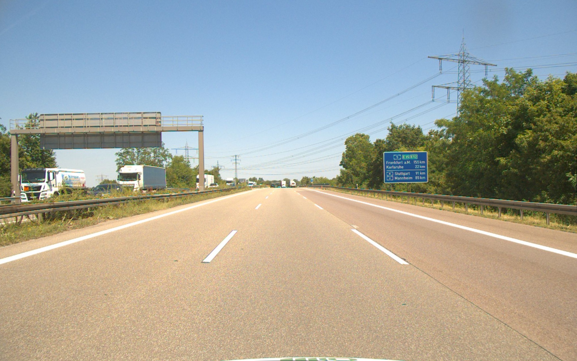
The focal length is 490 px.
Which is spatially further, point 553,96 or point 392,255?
point 553,96

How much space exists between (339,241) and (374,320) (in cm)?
708

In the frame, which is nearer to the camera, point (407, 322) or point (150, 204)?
point (407, 322)

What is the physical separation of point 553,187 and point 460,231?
1321 centimetres

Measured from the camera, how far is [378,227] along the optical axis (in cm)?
1599

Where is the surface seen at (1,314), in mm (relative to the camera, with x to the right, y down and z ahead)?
(-3371, 1505, 5616)

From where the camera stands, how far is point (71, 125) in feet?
166

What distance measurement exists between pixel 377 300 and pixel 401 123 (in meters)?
60.5

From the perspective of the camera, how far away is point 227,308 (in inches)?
231

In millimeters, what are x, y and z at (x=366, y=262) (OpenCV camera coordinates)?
(1373, 1523, 9136)

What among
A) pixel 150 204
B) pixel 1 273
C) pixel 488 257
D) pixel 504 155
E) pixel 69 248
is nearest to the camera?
pixel 1 273

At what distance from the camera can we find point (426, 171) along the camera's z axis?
49663 mm

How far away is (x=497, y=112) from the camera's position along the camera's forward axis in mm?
31304

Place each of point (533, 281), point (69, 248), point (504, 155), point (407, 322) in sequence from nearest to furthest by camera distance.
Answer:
point (407, 322), point (533, 281), point (69, 248), point (504, 155)

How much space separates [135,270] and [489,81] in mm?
30452

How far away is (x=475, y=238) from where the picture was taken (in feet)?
43.1

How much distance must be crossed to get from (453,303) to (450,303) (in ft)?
0.11

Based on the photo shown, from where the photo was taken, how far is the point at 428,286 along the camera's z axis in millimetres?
7097

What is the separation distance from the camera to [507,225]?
1700 cm

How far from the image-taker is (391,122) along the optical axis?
214 ft

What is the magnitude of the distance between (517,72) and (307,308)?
34838 mm

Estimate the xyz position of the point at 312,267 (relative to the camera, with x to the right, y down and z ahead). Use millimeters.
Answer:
(358, 1541, 8762)

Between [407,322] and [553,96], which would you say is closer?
[407,322]
